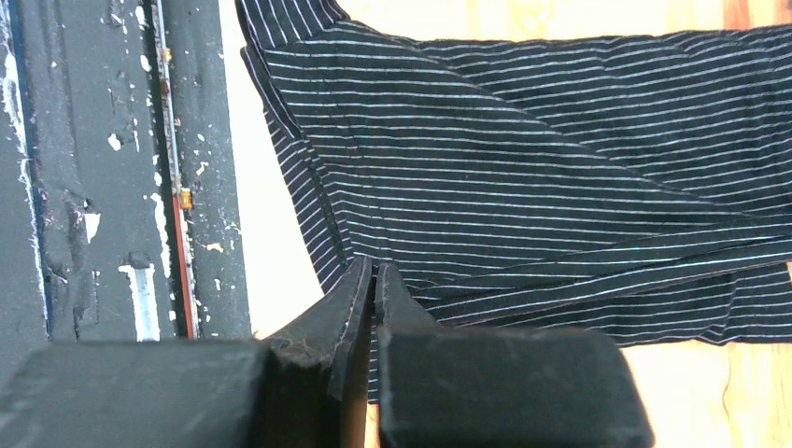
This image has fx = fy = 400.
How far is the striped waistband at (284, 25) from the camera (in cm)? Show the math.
True size ≈ 4.6 cm
Endpoints: (241, 25), (332, 25)
Size in the image = 332 − 241 = 91 px
Distance from the camera = focal length × true size ÷ size in the image = 400 × 4.6 ÷ 91 = 20.2 cm
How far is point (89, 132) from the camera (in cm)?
20.1
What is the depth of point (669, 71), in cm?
20.0
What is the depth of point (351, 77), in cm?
19.5
